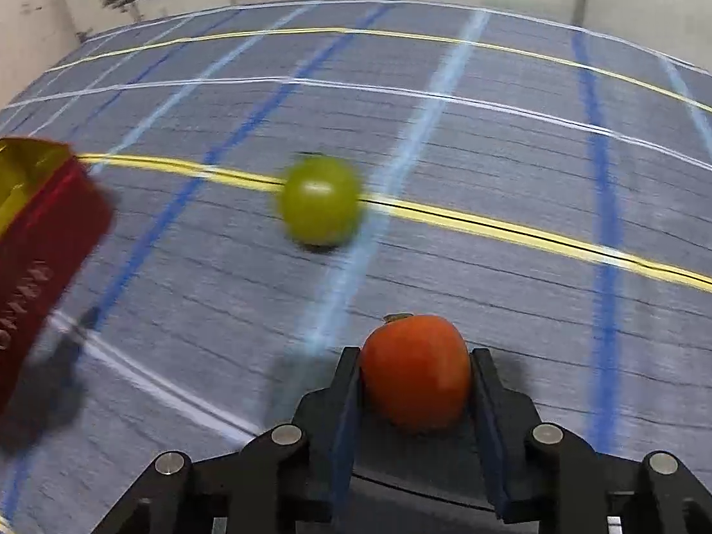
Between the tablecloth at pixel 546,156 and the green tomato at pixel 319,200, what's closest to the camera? the green tomato
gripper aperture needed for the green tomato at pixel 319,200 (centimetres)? 3.5 centimetres
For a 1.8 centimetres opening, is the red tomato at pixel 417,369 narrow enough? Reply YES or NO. NO
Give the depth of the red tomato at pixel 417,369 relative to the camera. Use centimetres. 9.8 centimetres
